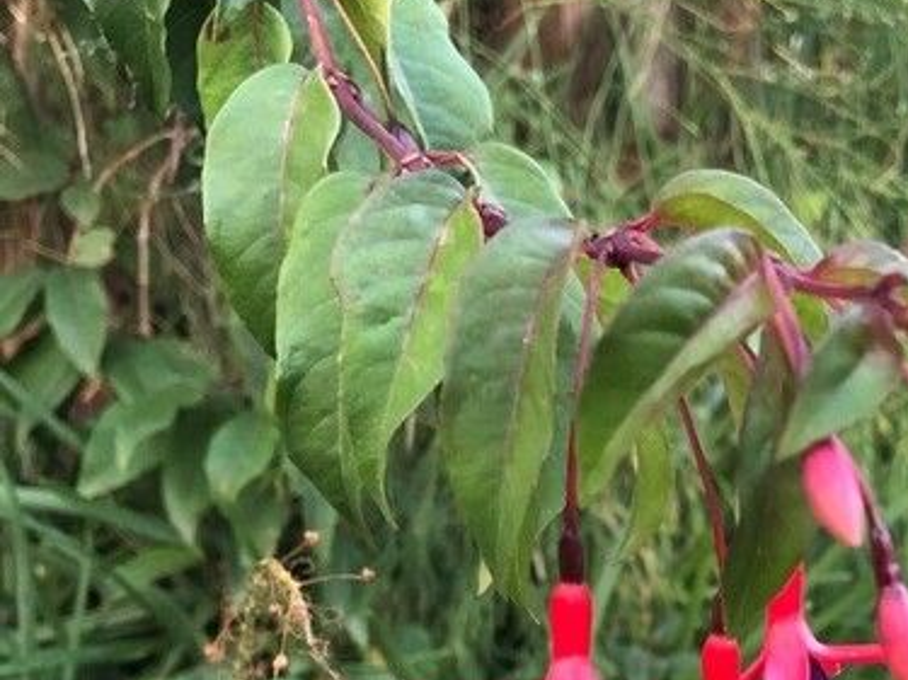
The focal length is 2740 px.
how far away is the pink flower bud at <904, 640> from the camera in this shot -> 35.4 cm
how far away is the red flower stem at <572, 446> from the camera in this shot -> 38.3 cm
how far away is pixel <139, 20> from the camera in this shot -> 45.4 cm
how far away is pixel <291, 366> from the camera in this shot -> 39.2 cm
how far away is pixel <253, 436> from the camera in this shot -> 77.2 cm
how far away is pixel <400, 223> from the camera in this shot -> 38.4 cm
